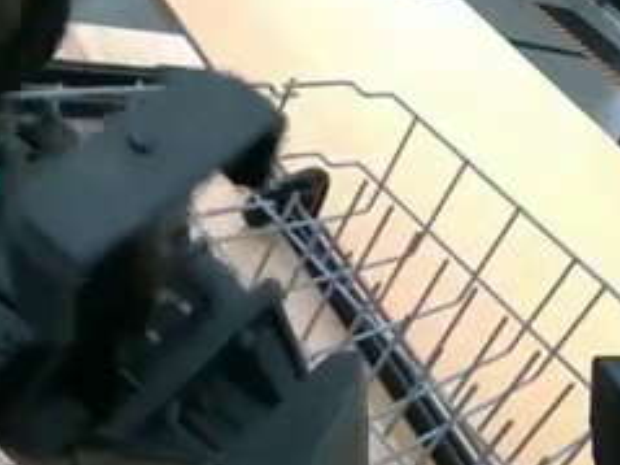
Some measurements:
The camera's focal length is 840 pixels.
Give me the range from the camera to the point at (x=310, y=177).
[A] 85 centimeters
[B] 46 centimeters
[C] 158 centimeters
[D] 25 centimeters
A
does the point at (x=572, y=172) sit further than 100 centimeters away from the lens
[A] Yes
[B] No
A
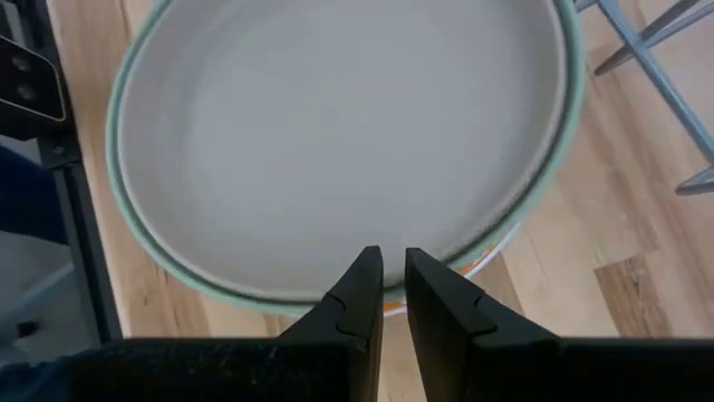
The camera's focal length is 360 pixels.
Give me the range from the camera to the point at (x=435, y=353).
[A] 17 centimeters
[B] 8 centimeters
B
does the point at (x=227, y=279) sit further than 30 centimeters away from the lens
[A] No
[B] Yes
A
